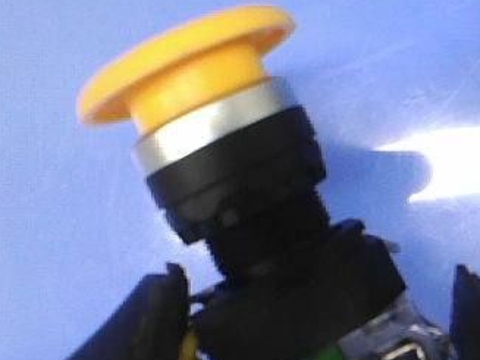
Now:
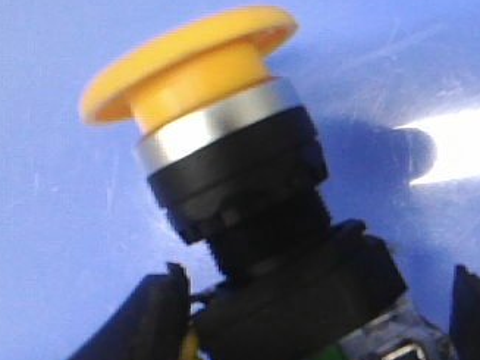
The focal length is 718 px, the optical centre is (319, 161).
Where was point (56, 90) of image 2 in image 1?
[58, 104]
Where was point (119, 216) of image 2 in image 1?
[117, 219]
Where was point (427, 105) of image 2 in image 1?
[395, 112]
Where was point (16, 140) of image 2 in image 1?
[22, 150]
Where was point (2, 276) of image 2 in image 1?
[9, 275]
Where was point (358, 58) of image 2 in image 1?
[332, 73]
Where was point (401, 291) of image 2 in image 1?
on the gripper
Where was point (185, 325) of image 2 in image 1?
on the gripper
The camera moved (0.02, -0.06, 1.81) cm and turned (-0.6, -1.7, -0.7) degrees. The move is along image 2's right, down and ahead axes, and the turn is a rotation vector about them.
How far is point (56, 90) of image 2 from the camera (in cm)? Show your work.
Same point in image 1: (58, 104)
Lens distortion: small
With the camera's turn undone = (58, 104) rotated by (0.6, 1.7, 0.7) degrees = (82, 94)
Disparity in x = 82 − 56 = 26 px
Pixels from centre = 82 − 319 = -237 px
Depth = (focal length × move right − pixels from centre × move ahead) ÷ disparity = (718 × 0.02 − (-237) × 1.81) ÷ 26 = (14.36 − (-428.97)) ÷ 26 = 443.33 ÷ 26 = 17.1 cm
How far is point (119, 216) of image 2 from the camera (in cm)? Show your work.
Same point in image 1: (117, 219)
Lens distortion: small
With the camera's turn undone = (117, 219) rotated by (0.6, 1.7, 0.7) degrees = (139, 209)
Disparity in x = 139 − 119 = 20 px
Pixels from centre = 139 − 319 = -180 px
Depth = (focal length × move right − pixels from centre × move ahead) ÷ disparity = (718 × 0.02 − (-180) × 1.81) ÷ 20 = (14.36 − (-325.8)) ÷ 20 = 340.16 ÷ 20 = 17.0 cm
